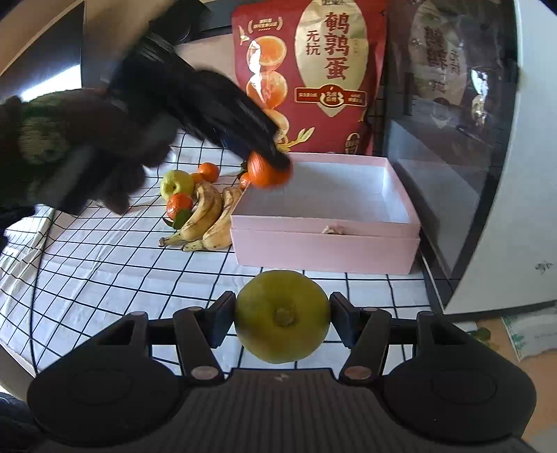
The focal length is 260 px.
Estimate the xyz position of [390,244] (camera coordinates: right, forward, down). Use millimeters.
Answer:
(110, 249, 8)

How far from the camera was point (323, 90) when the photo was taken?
0.370m

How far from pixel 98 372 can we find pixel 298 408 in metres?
0.049

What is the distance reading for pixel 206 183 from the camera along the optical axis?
41.3 cm

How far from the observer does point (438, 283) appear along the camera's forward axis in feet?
0.707

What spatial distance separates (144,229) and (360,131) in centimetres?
38.8

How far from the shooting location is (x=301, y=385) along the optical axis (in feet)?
0.173

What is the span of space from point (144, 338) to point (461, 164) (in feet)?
0.816

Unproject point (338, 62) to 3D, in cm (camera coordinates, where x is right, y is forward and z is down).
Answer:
(8.8, 33.8, -27.4)

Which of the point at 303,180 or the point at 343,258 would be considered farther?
the point at 303,180

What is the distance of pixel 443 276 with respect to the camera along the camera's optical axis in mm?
206

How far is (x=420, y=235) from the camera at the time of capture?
0.891 ft

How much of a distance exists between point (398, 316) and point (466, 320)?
0.076 meters

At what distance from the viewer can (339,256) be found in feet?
0.886

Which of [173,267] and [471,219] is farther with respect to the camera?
[173,267]

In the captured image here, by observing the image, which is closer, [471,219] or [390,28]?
[471,219]

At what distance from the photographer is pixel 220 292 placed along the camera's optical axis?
0.876ft

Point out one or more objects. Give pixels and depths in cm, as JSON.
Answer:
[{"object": "pink box", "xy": [324, 240], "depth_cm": 26.3}, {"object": "checked cloth", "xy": [104, 265], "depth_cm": 30.6}, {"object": "red bag", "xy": [312, 69], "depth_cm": 35.4}, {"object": "apple", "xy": [176, 183], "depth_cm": 39.6}, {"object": "green pear", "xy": [283, 316], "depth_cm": 11.0}]
